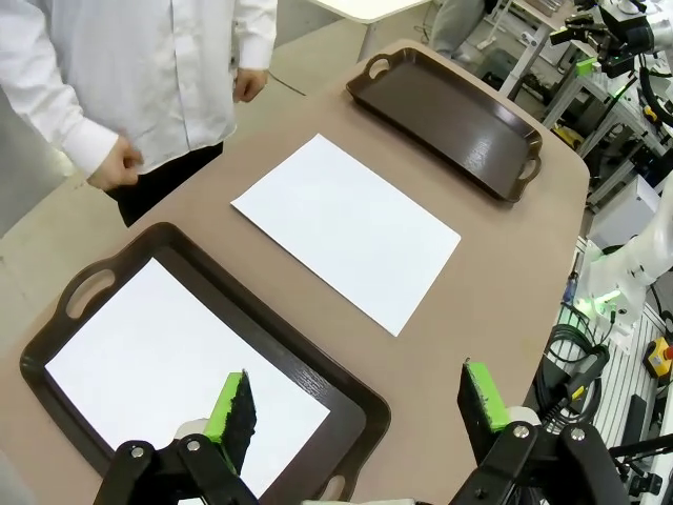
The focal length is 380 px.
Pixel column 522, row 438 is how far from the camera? ~88 millimeters
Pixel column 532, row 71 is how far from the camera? ~2666 millimeters
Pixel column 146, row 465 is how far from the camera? ~80 millimeters
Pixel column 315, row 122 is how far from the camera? ~640 millimeters
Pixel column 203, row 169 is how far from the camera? ~543 millimeters
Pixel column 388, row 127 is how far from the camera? ~676 millimeters
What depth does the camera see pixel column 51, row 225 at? ~1292 millimeters
